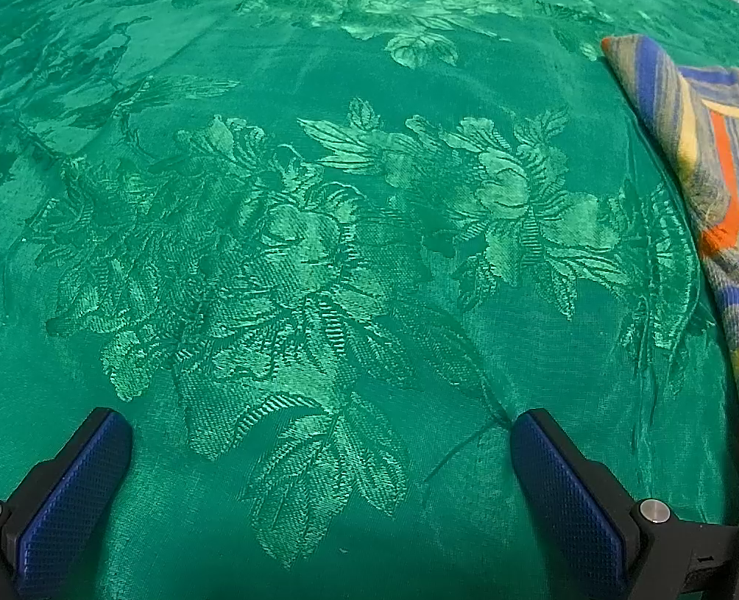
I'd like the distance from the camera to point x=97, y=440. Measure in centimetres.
7.8 centimetres
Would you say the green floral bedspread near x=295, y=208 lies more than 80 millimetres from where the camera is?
Yes
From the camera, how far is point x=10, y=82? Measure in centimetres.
19.5 centimetres
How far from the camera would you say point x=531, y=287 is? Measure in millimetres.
113 millimetres
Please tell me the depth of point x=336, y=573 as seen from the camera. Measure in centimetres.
7.6 centimetres
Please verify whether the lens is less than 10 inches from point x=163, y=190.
Yes
